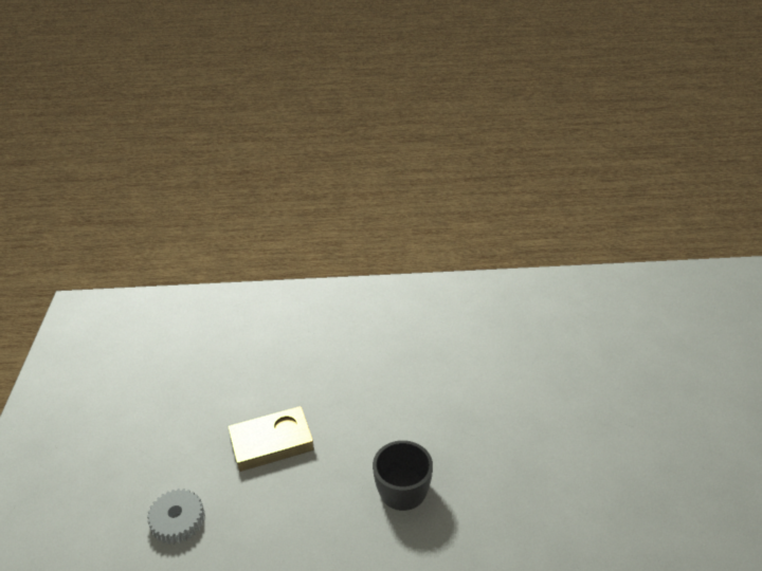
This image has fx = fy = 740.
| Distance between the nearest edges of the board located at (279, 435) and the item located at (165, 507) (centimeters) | 5cm |
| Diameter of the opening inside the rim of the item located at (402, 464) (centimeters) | 5cm |
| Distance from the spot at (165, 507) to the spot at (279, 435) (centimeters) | 13cm |
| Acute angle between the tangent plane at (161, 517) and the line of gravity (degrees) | 90° |
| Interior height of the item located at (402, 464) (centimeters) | 4cm |
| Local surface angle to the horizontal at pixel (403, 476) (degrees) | 0° |
